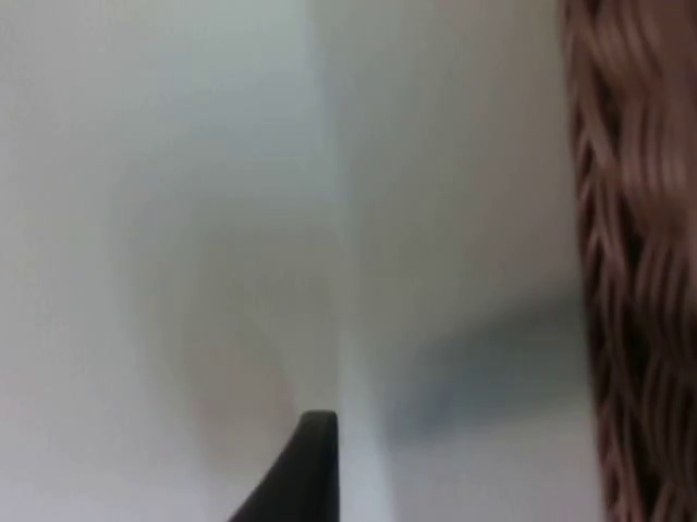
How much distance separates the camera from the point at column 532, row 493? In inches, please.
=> About 5.7 in from the camera.
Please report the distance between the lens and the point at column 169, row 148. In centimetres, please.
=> Depth: 11.9 cm.
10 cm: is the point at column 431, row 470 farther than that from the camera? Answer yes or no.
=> Yes
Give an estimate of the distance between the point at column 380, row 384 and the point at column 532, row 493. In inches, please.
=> 1.7 in or so.
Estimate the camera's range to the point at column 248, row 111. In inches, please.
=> It's about 4.8 in away.
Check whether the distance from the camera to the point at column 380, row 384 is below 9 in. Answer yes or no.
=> Yes
